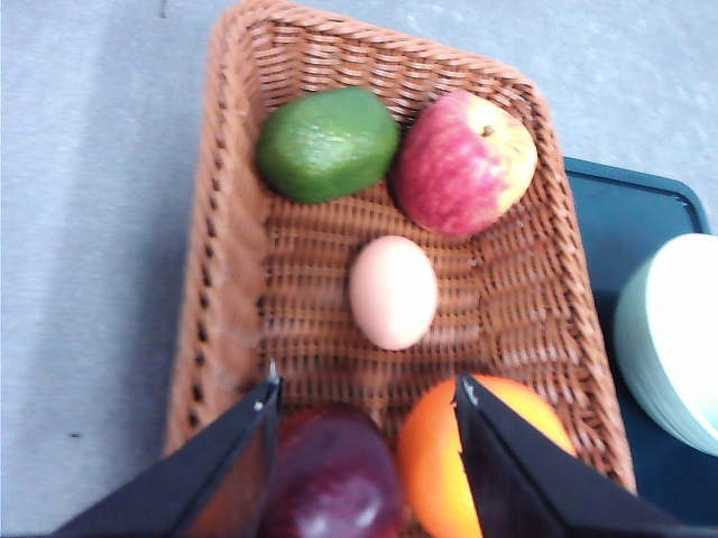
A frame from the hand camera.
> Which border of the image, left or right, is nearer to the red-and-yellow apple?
right
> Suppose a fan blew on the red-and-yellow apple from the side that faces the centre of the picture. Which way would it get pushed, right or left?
right
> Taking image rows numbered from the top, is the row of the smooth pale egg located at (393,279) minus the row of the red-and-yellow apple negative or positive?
positive
